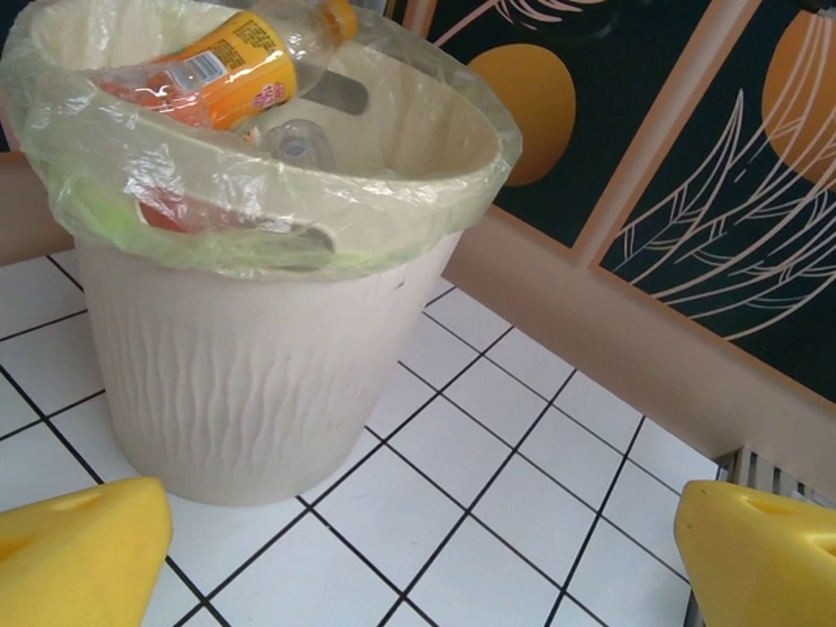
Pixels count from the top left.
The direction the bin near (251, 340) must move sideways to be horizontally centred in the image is right.
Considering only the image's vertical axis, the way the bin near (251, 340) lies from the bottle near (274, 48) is down.
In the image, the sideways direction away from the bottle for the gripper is right.
